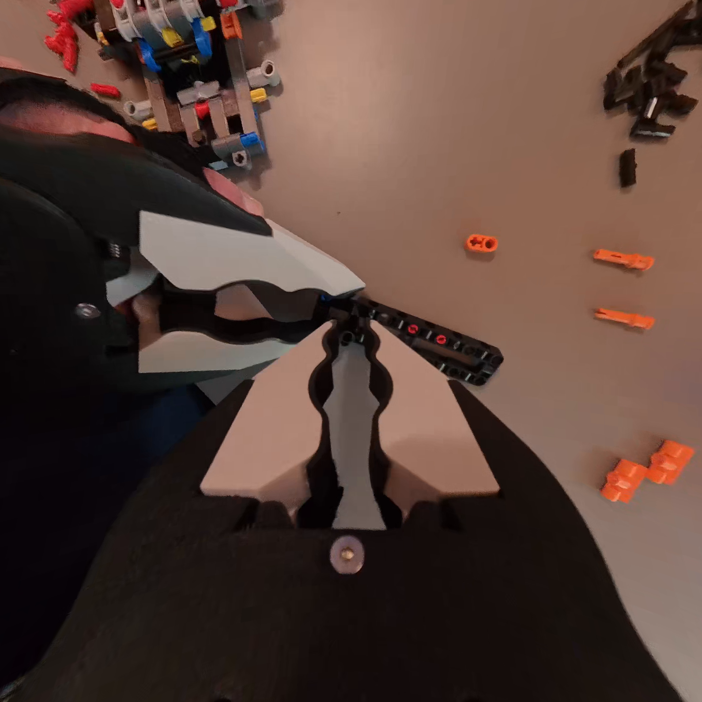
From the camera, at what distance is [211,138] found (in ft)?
0.548

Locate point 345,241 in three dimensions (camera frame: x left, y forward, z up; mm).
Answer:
(3, 172, 64)

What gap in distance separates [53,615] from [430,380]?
17.5cm

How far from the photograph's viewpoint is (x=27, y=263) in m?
0.079

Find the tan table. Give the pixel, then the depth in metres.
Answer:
(418, 152), 0.158 metres

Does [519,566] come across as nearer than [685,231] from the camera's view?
Yes

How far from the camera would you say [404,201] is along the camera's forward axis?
164 mm

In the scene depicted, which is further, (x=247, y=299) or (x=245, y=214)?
(x=247, y=299)

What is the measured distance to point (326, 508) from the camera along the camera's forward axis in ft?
0.667

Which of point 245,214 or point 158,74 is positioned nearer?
point 245,214

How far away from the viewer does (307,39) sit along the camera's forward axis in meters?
0.156

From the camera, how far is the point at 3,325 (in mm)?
87

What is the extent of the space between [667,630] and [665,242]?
0.770ft

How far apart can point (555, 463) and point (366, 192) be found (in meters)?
0.194

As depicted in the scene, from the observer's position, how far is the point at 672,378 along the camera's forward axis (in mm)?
159

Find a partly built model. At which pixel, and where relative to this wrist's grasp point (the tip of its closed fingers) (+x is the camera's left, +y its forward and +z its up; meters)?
[197, 76], offset (0.083, 0.006, 0.133)

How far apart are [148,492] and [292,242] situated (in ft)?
0.310

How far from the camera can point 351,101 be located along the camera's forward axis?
158mm

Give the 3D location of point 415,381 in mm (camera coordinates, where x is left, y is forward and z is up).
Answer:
(-21, 94, -10)
